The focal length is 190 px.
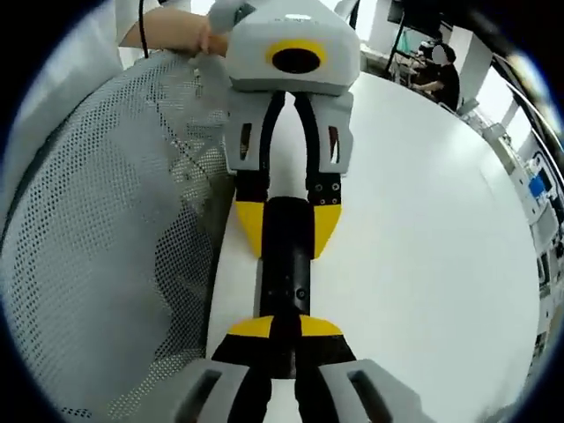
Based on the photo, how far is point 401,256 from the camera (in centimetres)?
16.1

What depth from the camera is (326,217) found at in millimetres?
131

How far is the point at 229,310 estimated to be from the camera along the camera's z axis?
135mm

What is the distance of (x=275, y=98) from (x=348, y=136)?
0.059 metres

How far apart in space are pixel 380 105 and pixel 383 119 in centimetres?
8.0

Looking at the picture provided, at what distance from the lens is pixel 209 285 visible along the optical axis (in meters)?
0.159

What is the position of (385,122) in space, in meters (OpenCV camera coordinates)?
(0.199, -0.201, 0.278)

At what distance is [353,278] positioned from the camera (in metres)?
0.152

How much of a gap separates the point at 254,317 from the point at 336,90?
17.5 centimetres

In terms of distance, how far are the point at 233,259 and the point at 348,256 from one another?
0.337 feet

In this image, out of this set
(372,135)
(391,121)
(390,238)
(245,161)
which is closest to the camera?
(245,161)

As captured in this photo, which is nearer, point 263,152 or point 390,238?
point 263,152

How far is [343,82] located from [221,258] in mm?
161

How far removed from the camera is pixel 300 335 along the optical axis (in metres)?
0.077

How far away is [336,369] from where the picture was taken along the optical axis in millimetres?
49

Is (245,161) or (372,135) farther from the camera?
(372,135)

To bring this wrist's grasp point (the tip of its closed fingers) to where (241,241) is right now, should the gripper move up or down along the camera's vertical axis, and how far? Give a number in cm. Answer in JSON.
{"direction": "up", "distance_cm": 4.3}

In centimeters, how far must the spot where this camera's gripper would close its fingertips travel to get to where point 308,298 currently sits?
1.0

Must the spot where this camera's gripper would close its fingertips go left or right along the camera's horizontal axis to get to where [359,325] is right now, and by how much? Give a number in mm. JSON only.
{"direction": "right", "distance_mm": 54}

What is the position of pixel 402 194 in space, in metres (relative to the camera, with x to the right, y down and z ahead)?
(0.151, -0.041, 0.198)

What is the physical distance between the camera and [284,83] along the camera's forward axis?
8.8 cm

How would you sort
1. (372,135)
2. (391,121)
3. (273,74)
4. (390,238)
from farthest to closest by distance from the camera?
1. (391,121)
2. (372,135)
3. (390,238)
4. (273,74)

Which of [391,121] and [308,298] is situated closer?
[308,298]

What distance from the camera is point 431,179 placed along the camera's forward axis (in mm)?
218

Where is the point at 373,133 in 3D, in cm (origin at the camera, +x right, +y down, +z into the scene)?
(15.0, -15.5, 25.4)

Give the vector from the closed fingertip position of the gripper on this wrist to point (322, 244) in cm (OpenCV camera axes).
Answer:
(2.0, -4.1, 1.4)

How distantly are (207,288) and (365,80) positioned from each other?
0.670 meters
